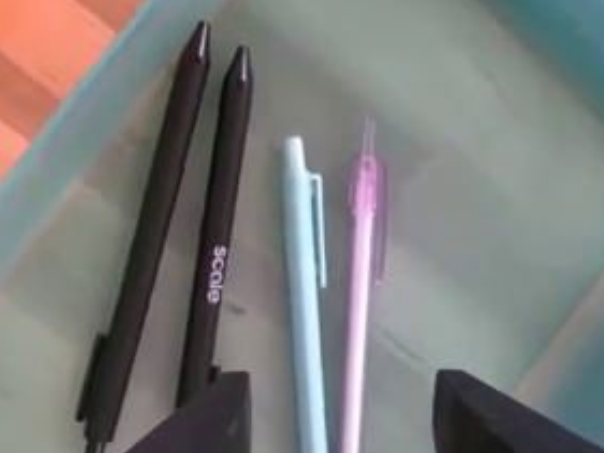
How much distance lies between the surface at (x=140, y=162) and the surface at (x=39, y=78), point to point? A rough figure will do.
About 4 centimetres.
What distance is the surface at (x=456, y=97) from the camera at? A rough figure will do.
About 25 centimetres.
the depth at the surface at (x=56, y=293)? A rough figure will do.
About 22 centimetres.
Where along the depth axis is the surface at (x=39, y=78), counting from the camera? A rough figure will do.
About 22 centimetres.
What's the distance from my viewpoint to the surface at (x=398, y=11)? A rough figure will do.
About 24 centimetres.
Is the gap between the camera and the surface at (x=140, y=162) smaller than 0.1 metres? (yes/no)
No.
